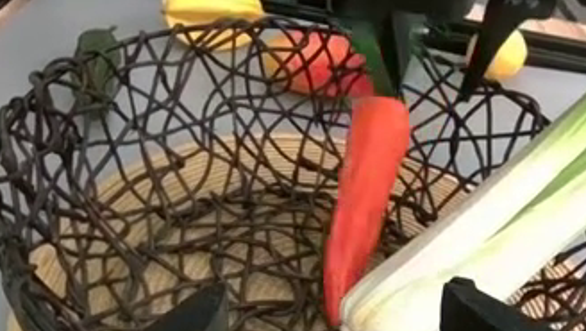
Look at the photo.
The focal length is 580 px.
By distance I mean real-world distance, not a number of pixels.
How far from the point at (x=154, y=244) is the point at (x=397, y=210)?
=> 166 millimetres.
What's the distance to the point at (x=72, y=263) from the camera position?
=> 300 millimetres.
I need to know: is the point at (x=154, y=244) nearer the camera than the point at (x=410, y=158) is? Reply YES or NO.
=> YES.
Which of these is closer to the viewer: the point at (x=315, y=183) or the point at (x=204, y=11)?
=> The point at (x=315, y=183).
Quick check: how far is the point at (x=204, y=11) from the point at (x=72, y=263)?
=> 322 millimetres.
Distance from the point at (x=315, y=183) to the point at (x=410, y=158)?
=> 71 millimetres.
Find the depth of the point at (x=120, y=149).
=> 380 millimetres.
